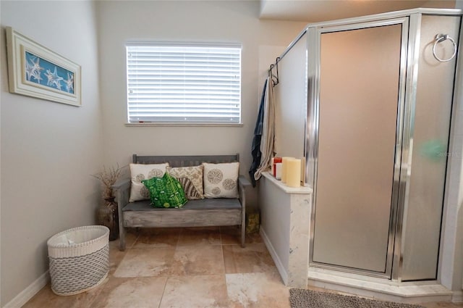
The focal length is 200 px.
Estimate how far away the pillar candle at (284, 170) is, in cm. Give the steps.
Endpoints: (290, 157), (282, 182)
Real size ≈ 20.9 cm
Apparent size = √((290 − 282)² + (182 − 157)²) = 26 px
Distance = focal length × real size ÷ apparent size = 200 × 20.9 ÷ 26 = 160.8 cm
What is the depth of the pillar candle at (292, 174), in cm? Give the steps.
Endpoints: (294, 158), (293, 187)
Real size ≈ 21.8 cm
Apparent size = √((294 − 293)² + (187 − 158)²) = 29 px
Distance = focal length × real size ÷ apparent size = 200 × 21.8 ÷ 29 = 150.3 cm
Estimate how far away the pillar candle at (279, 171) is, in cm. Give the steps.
Endpoints: (279, 162), (278, 180)
Real size ≈ 15.1 cm
Apparent size = √((279 − 278)² + (180 − 162)²) = 18 px
Distance = focal length × real size ÷ apparent size = 200 × 15.1 ÷ 18 = 167.8 cm
